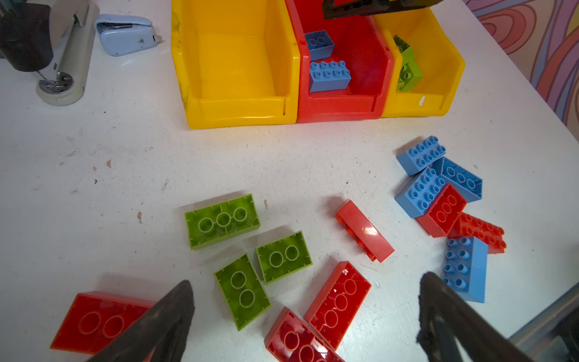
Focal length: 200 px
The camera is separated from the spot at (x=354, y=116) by 266mm.
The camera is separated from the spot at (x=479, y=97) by 399mm.
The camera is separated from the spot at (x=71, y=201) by 189mm.
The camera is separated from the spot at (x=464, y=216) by 257mm.
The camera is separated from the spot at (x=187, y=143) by 234mm.
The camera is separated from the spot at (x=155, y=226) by 197mm.
